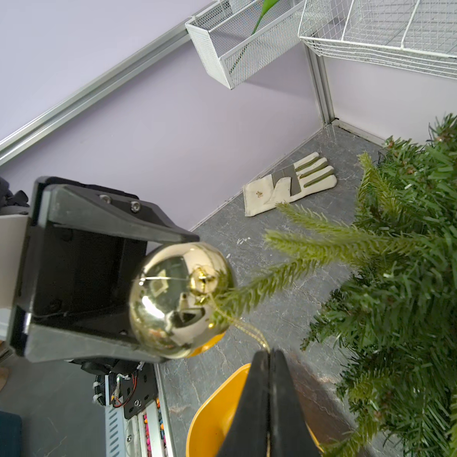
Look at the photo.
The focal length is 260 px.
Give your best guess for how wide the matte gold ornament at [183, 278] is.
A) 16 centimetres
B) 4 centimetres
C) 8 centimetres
B
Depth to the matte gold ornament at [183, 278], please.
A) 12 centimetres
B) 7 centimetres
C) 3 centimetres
A
